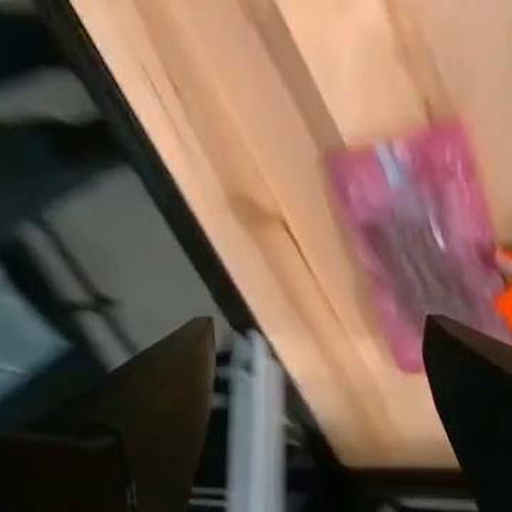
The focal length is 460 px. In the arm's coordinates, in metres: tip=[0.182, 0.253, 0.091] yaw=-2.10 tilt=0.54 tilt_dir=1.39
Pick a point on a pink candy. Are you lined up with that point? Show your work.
Pink candy: at (423, 233)
Where the gripper would land: (430, 192)
Gap right in the picture ≈ -0.001 m
Gap up in the picture ≈ -0.019 m
Picture right, in the arm's axes = (cos(yaw), sin(yaw)) = (cos(-2.10), sin(-2.10)) = (-0.505, -0.863)
Picture up, in the arm's axes = (-sin(yaw), cos(yaw)) = (0.863, -0.505)
Move = gap right * picture right + gap up * picture up = -0.001 * (-0.505, -0.863) + (-0.019) * (0.863, -0.505) = (-0.016, 0.010) m
Target = tip + move = (0.182, 0.253) + (-0.016, 0.010) = (0.166, 0.263) m
Distance to move = sqrt((-0.016)^2 + 0.010^2) = 0.019 m
Lined up (within 0.02 m)? 0.019 < 0.02, so yes
